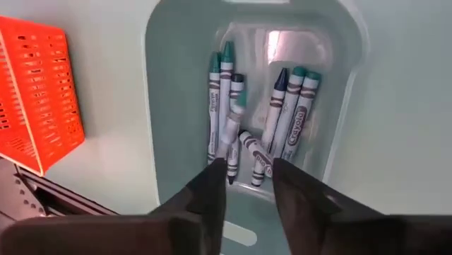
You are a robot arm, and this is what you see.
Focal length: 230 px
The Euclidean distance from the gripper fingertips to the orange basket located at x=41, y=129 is 21.3 cm.
